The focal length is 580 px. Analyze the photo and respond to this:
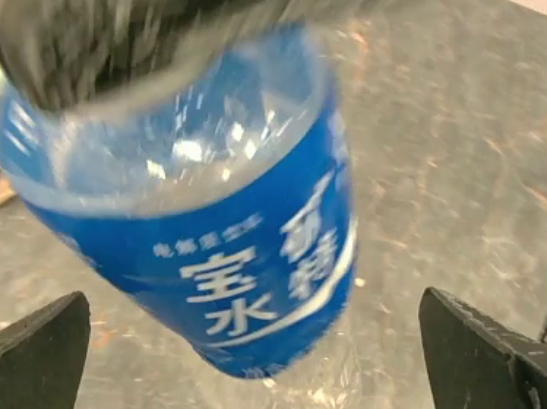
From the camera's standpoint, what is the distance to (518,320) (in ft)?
1.577

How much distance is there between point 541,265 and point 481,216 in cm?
6.8

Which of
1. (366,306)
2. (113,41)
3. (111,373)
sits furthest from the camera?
(366,306)

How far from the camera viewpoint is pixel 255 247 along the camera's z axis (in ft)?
0.330

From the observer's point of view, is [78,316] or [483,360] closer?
[483,360]

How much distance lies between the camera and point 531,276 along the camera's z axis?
50.7cm

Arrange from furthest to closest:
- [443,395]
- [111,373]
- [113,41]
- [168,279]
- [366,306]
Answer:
1. [366,306]
2. [111,373]
3. [443,395]
4. [168,279]
5. [113,41]

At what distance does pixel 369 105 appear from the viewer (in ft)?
2.026

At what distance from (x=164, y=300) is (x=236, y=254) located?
0.072 feet

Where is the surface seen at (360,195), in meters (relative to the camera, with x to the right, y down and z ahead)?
(0.082, -0.008, 0.548)

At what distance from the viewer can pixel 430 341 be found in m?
0.139

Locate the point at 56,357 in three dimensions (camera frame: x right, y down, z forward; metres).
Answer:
(-0.049, 0.034, 0.126)

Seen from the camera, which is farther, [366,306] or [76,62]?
[366,306]

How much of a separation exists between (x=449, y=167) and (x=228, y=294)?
0.503m

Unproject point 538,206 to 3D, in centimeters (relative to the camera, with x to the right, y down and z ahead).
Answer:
(25.4, 0.3, 55.2)

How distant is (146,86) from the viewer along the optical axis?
3.07 inches

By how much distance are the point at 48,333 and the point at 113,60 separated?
72 millimetres

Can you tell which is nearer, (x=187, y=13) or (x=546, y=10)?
(x=187, y=13)

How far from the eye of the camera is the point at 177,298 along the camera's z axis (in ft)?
0.363

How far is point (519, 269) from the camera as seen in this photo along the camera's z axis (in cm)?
51.0

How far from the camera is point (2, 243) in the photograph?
0.495 m
